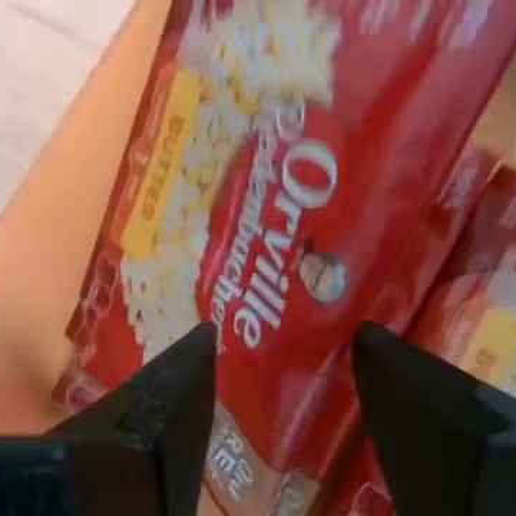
How far apart are the jaw tips and the label-side bag seen at (316, 98), in centimeters? Number only.

5.5

